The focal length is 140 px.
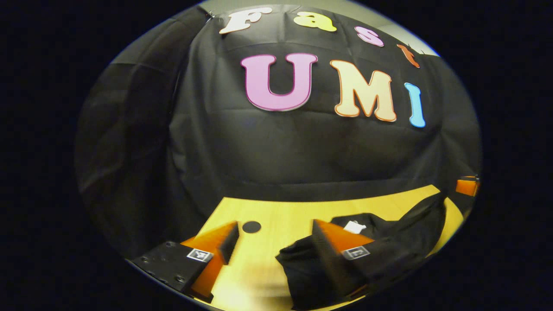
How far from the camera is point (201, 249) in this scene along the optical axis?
2.77 inches

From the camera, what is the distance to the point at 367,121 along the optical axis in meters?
0.439

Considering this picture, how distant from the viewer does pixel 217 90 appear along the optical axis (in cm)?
46.4

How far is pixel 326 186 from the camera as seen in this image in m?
0.575

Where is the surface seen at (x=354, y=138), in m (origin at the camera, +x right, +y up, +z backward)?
(0.308, 0.083, -0.474)

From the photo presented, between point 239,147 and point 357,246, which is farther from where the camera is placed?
point 239,147

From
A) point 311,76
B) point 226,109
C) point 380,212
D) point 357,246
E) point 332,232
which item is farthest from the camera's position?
point 226,109

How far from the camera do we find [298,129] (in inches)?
19.10

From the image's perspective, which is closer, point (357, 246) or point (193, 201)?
point (357, 246)

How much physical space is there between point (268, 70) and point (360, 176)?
65.5 centimetres

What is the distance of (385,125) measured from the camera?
0.430 m

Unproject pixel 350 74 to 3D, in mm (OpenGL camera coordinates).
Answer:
(295, 374, -386)

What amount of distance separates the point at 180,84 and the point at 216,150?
0.418 meters

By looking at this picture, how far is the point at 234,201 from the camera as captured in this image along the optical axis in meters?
0.415

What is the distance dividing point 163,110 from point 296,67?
56.1 cm

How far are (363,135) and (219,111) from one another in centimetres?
58.9

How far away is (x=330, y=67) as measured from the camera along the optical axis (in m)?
0.389

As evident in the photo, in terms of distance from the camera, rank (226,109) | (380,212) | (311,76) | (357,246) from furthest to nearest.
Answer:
(226,109) → (311,76) → (380,212) → (357,246)

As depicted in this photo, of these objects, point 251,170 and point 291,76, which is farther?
point 251,170

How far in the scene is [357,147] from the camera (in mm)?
488

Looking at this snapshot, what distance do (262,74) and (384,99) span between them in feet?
1.716

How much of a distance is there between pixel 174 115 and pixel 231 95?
285 millimetres

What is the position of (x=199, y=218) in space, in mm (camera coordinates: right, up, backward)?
(-424, -384, -599)
